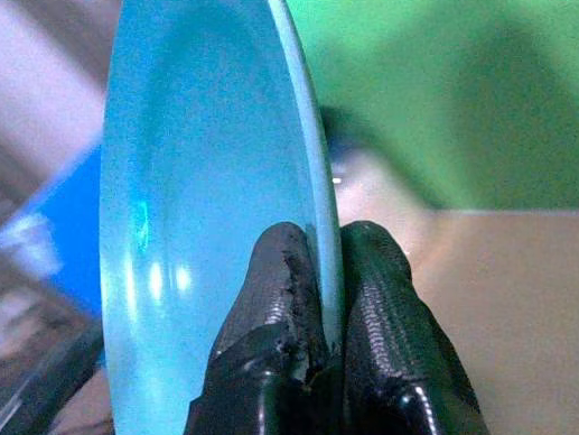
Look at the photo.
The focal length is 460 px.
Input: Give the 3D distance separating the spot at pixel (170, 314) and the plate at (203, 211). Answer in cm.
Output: 5.8 cm
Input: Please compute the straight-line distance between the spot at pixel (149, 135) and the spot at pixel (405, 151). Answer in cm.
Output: 26.3 cm
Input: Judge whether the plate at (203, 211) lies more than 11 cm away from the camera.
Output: yes
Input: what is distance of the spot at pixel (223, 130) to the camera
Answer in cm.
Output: 14.9 cm
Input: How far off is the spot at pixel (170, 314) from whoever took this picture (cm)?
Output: 20.6 cm
